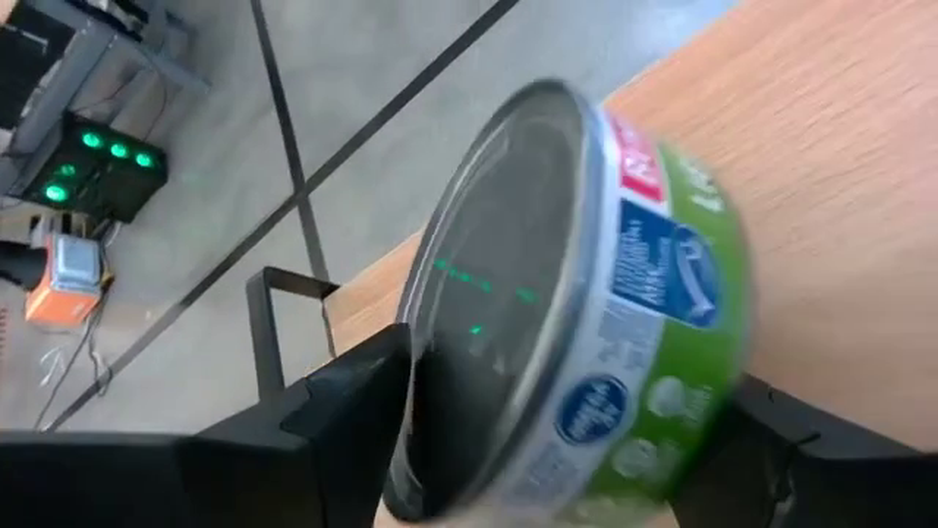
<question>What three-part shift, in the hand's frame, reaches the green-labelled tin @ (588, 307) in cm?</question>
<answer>0.6 right, 2.8 up, 3.7 back</answer>
